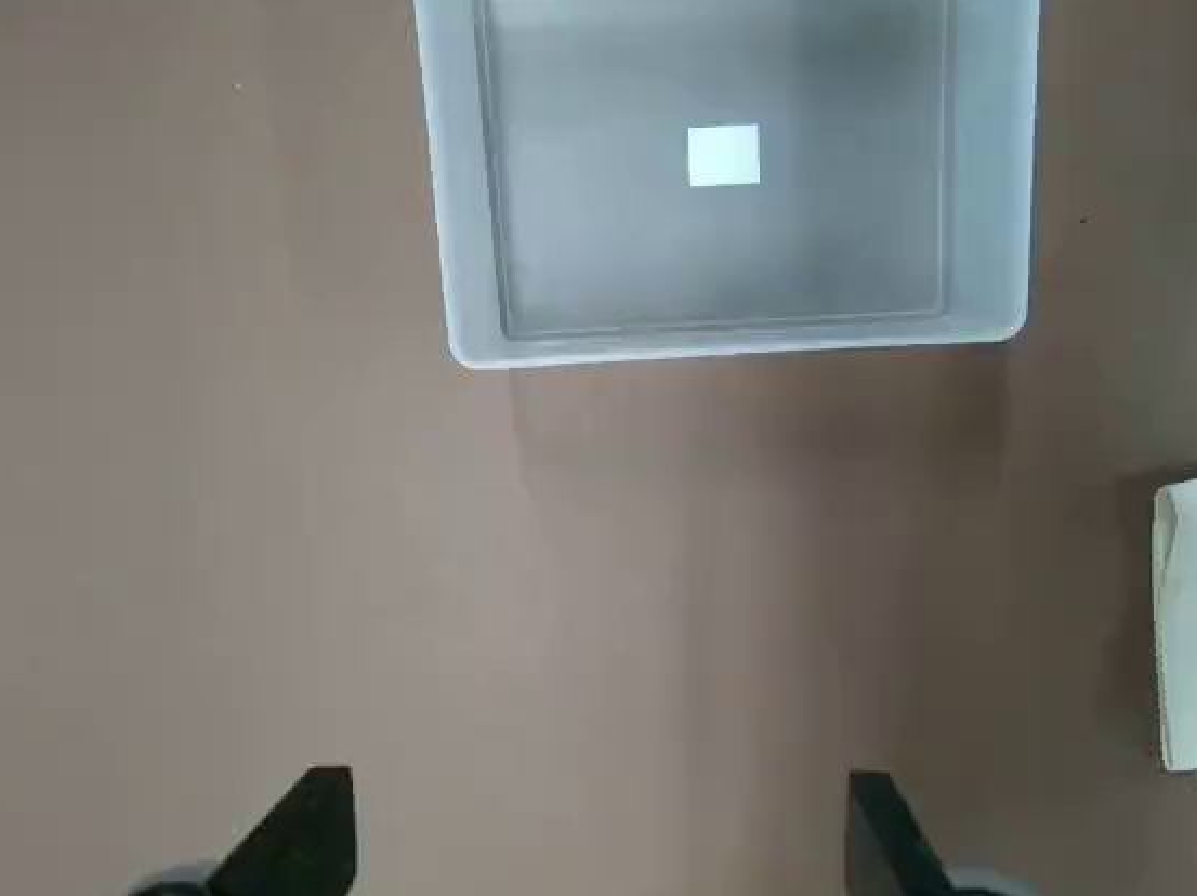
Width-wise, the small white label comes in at 1.8 inches.
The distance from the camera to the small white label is 21.2 inches.
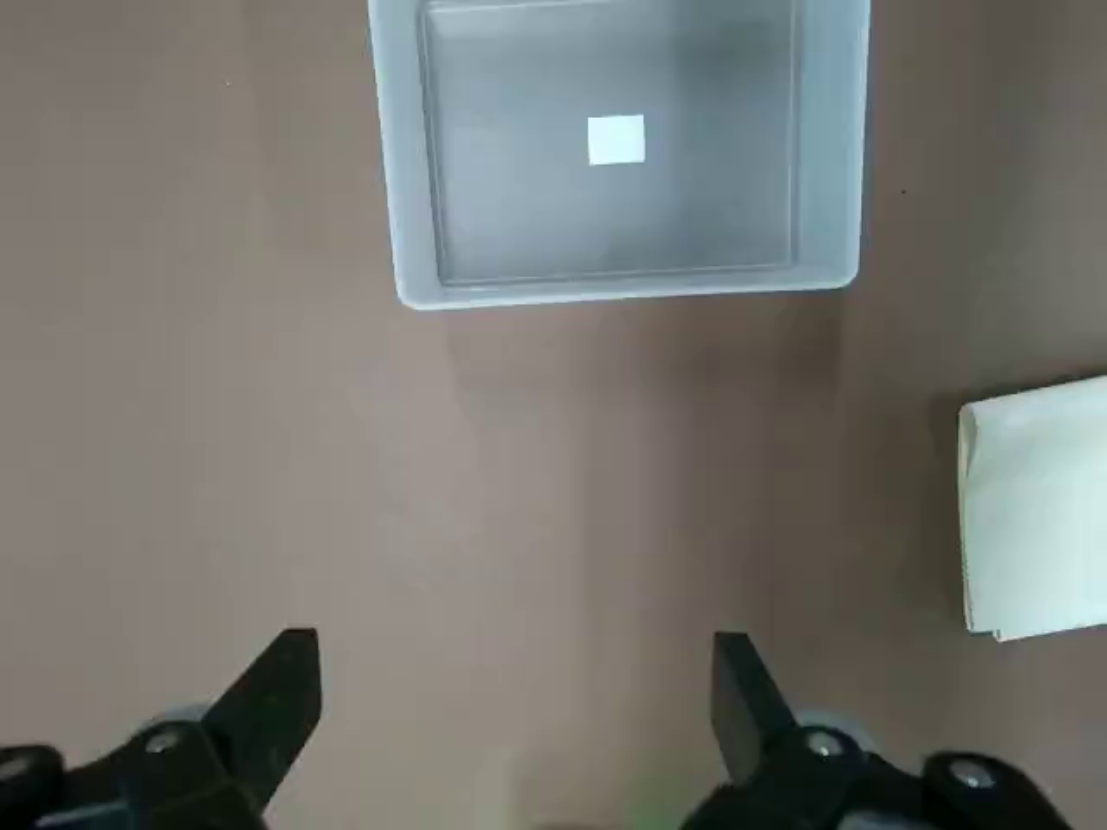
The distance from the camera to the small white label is 21.2 inches.
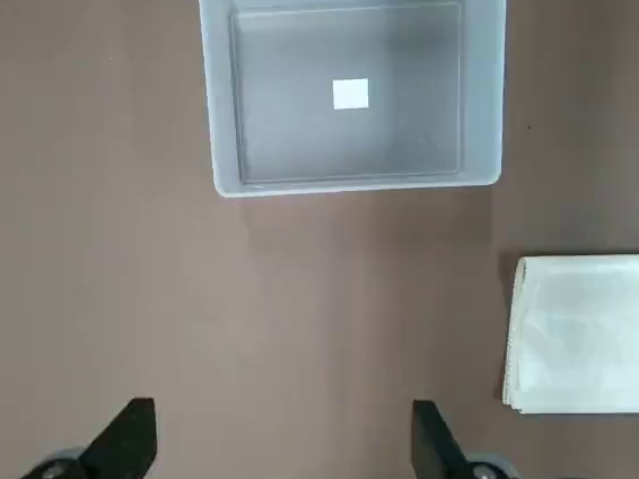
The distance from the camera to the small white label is 22.4 inches.
